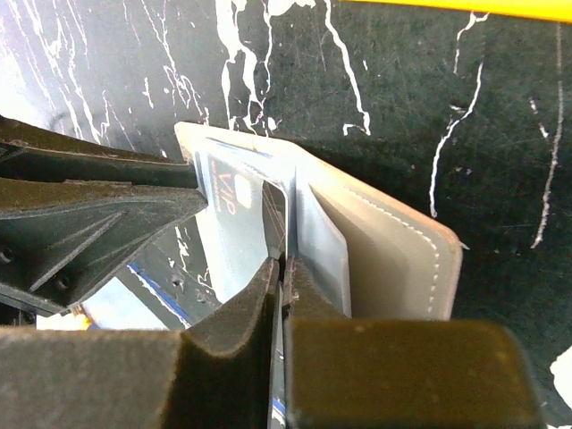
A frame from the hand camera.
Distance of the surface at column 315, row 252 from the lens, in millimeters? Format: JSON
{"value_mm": 141}
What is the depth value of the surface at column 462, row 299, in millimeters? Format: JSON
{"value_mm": 120}
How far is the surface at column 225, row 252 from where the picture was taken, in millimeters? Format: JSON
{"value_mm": 206}
